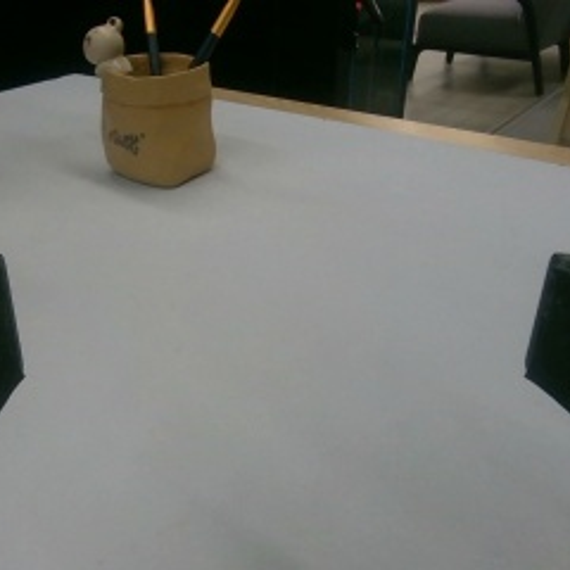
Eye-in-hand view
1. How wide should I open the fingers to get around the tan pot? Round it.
8 centimeters.
